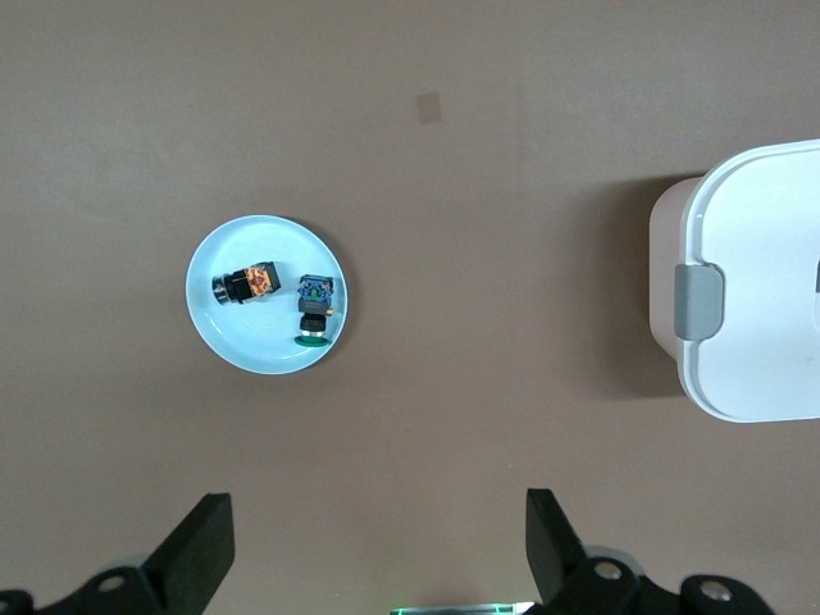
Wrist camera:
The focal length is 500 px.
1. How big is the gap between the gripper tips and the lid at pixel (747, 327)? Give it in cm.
approximately 38 centimeters
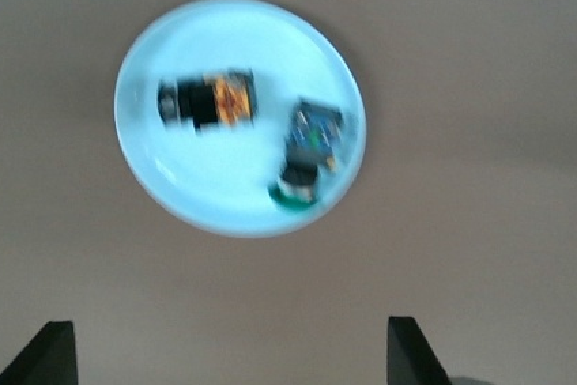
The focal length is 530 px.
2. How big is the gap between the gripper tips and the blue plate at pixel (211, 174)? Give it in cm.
approximately 26 centimeters
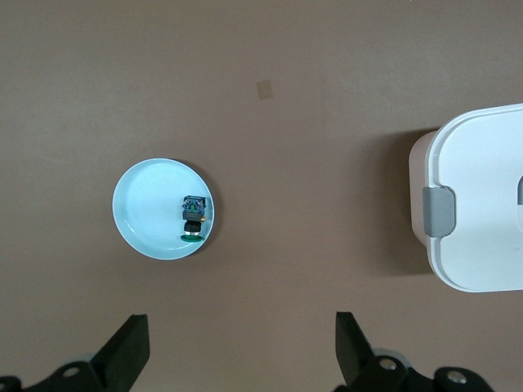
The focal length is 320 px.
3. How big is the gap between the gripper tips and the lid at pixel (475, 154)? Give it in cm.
approximately 36 centimeters
